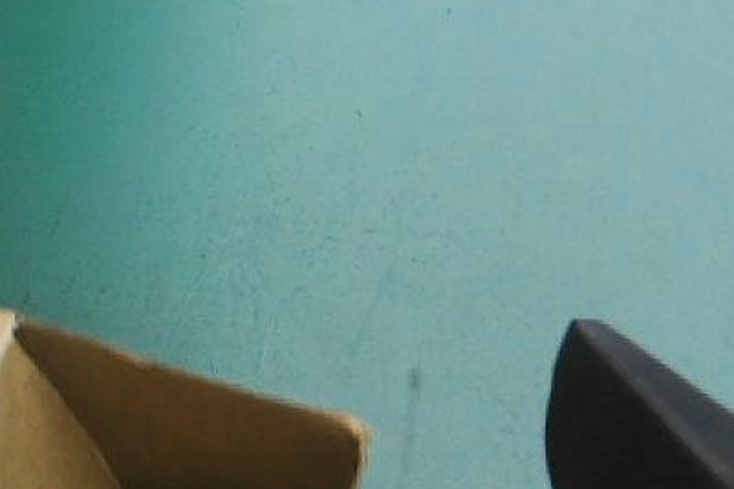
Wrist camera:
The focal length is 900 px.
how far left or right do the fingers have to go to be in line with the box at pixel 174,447 0.032 m left
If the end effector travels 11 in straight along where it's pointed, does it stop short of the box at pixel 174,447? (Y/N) N
